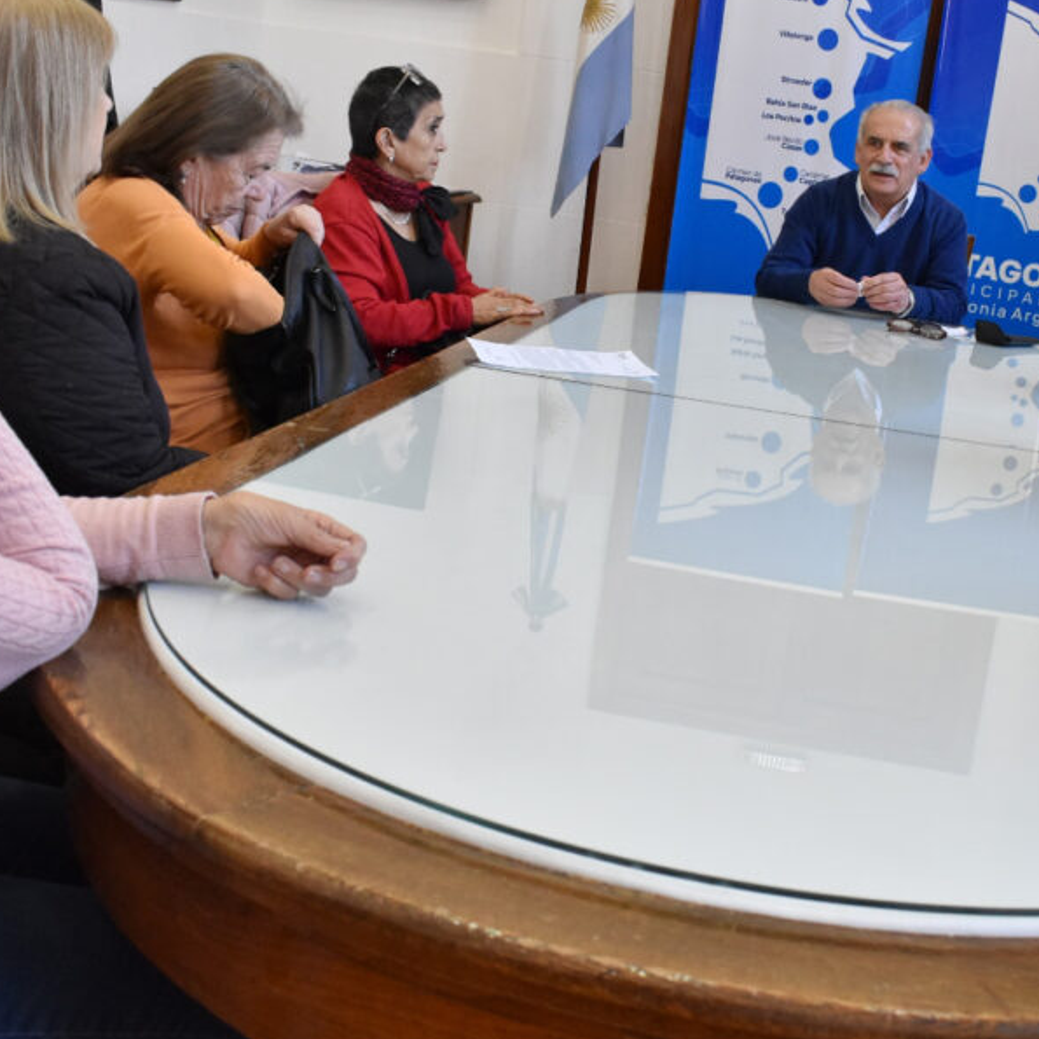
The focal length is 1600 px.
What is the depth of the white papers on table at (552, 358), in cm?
270.5
